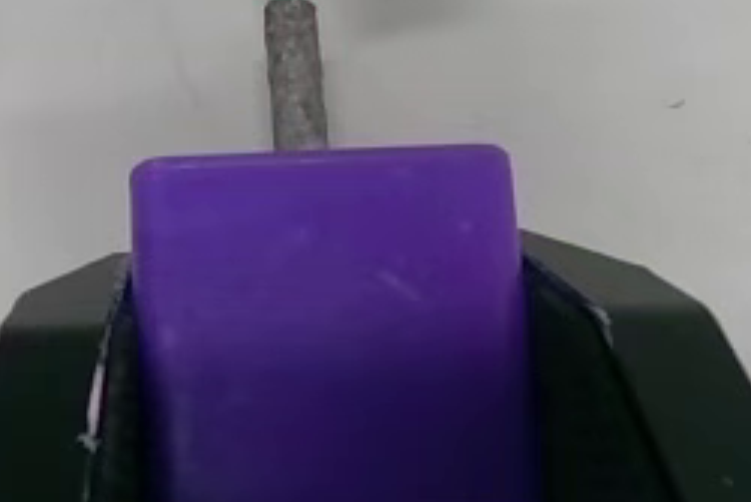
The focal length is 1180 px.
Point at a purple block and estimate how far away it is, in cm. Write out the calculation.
Pixel: (331, 341)
Edge pixels: (141, 372), (525, 347)
Size in the image = √((525 − 141)² + (372 − 347)²) = 385 px
True size ≈ 2.6 cm
Depth = focal length × true size ÷ size in the image = 1180 × 2.6 ÷ 385 = 8.0 cm
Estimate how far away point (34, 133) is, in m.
0.114
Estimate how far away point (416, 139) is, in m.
0.112
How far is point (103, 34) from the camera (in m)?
0.117
